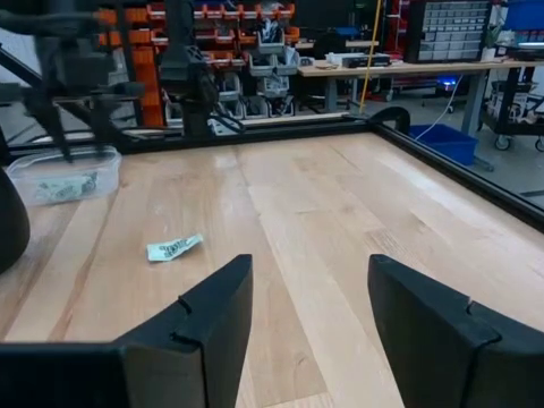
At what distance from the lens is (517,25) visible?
2572 millimetres

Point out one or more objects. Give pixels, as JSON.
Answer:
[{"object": "clear cup", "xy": [62, 176]}]

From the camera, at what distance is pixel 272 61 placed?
2215 millimetres

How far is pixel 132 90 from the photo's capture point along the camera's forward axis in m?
0.496

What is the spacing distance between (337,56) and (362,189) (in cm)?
236.7

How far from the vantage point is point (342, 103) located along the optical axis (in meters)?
3.275

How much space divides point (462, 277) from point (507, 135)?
10.991ft

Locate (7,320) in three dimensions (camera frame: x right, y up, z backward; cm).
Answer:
(-22.7, -10.0, -31.2)

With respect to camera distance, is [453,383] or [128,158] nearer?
[453,383]

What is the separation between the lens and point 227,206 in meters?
0.487

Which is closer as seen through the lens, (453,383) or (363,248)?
(453,383)

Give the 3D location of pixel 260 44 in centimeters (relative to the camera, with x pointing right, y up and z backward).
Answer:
(-7.0, 94.1, -216.6)

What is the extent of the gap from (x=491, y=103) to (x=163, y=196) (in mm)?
3466

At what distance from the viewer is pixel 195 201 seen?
0.507 m

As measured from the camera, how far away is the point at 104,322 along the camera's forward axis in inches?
12.06

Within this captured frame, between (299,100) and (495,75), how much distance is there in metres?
1.838

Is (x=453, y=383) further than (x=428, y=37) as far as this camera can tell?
No

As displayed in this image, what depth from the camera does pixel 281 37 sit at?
216.5 cm
